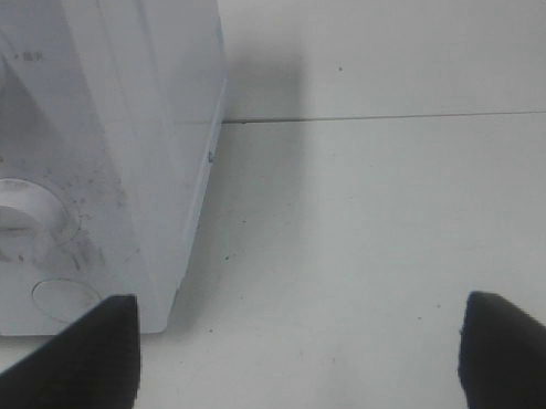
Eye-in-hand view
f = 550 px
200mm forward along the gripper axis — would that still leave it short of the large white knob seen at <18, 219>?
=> No.
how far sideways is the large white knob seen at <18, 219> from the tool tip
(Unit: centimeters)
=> That's 12cm to the left.
